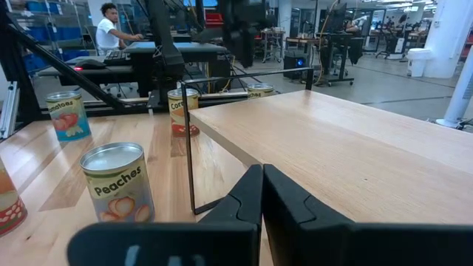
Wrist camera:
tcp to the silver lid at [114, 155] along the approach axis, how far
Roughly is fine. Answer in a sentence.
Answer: In the pointing direction, the distance still to close between the jaws and the silver lid at [114, 155] is 15 centimetres.
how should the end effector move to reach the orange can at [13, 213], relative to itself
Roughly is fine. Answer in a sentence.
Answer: To land the fingertips on the orange can at [13, 213], translate the gripper 29 centimetres to the left, 14 centimetres down and 15 centimetres forward.
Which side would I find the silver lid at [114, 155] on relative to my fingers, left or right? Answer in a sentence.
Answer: The side of the gripper that the silver lid at [114, 155] is on is the left.
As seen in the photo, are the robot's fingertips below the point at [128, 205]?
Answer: No.
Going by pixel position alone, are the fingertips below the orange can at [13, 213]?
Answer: No.
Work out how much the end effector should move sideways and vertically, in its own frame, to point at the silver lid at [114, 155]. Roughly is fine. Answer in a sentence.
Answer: To center the silver lid at [114, 155] on the tool axis, the gripper moves 16 centimetres to the left and 6 centimetres down.
